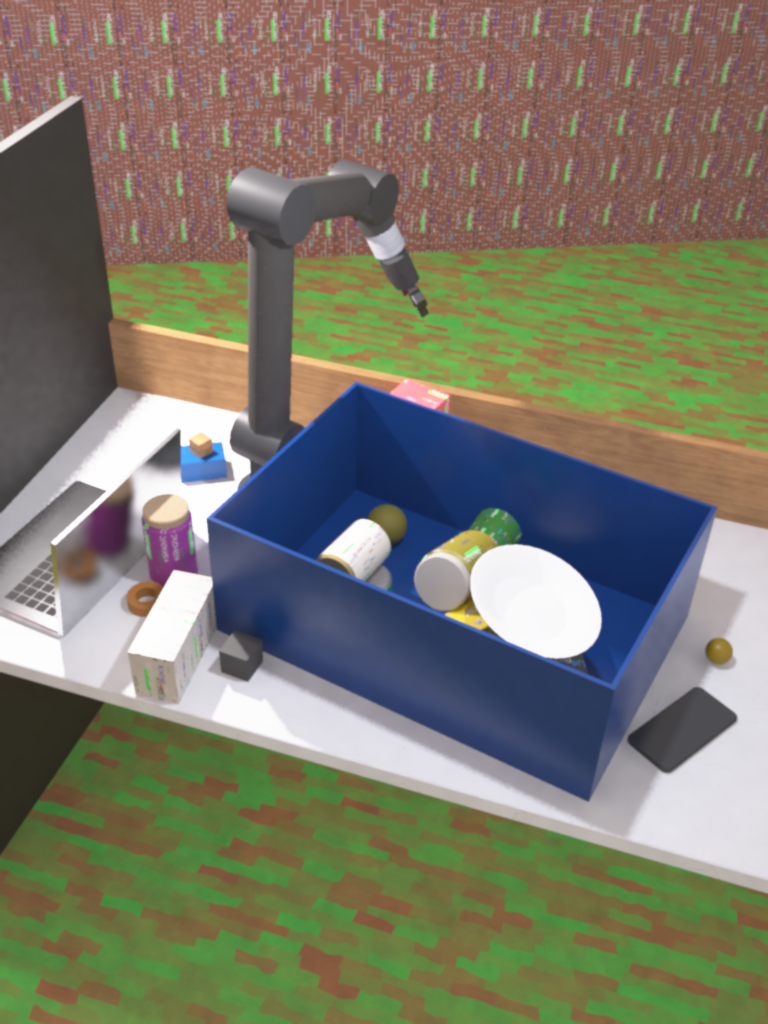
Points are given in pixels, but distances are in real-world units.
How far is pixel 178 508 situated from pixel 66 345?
463mm

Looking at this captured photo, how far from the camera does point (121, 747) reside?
2.391 meters

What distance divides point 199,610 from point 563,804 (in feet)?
1.863

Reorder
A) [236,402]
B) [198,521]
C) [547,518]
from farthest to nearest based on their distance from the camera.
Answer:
[236,402]
[198,521]
[547,518]

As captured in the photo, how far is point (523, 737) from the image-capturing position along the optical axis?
4.935 ft

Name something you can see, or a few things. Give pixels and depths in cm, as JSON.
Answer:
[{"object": "block", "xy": [203, 464], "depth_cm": 198.4}, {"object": "jar", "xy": [451, 570], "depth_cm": 155.6}]

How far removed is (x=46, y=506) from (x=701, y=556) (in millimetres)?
1056

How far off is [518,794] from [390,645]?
0.257 m

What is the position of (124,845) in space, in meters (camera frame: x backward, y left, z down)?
(-2.212, 0.498, 0.639)

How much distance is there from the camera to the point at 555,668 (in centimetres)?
140.0

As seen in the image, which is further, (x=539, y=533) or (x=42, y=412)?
(x=42, y=412)

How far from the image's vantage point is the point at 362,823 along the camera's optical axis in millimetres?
2264

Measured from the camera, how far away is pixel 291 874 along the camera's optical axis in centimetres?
217.3

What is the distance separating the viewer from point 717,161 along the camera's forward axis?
4029 millimetres

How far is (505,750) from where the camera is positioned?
1.539 meters

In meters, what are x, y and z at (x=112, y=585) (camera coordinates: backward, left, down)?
(-1.791, 0.421, 0.114)

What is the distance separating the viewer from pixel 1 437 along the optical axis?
1877mm

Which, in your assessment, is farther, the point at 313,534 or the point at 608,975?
the point at 608,975
